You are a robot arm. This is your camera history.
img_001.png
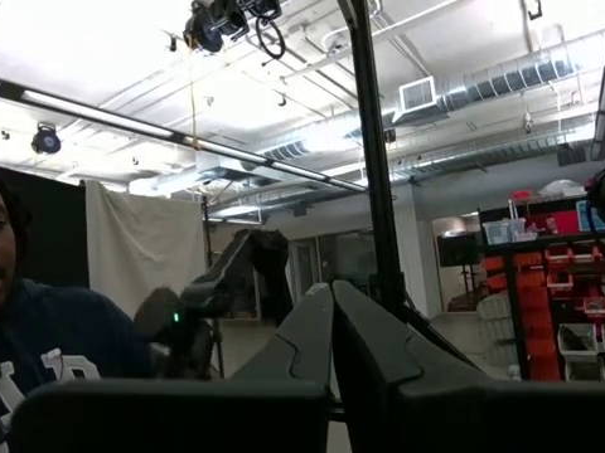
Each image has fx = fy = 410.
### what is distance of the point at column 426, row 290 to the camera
4.88 m

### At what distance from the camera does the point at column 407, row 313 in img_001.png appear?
0.77 m

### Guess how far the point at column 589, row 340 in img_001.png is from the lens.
2.40 m

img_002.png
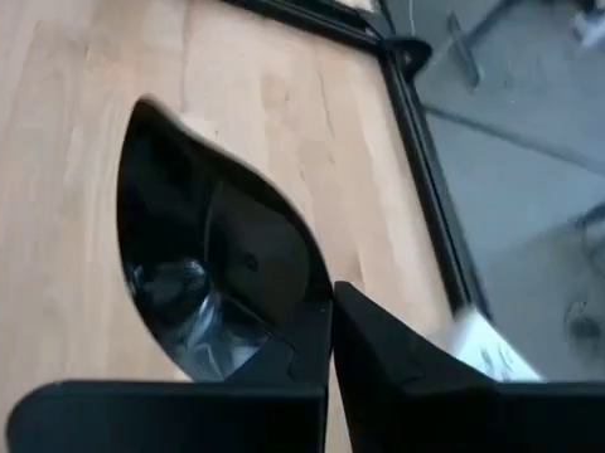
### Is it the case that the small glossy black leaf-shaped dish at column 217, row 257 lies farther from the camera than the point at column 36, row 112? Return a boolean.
false

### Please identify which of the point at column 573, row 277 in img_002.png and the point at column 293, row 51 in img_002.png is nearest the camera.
the point at column 293, row 51 in img_002.png

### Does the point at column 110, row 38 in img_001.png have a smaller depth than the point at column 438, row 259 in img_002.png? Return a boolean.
false

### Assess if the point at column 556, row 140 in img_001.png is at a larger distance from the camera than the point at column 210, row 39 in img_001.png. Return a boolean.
true

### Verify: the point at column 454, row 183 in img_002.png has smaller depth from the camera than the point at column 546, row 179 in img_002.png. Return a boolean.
true

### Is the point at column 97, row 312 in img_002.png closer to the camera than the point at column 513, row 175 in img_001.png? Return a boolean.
true

